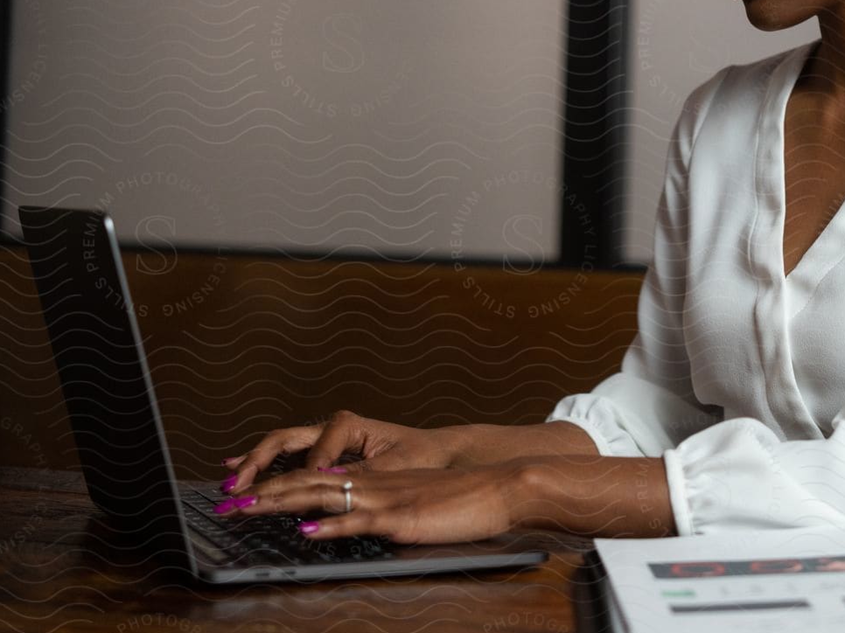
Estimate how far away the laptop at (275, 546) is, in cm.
68.7
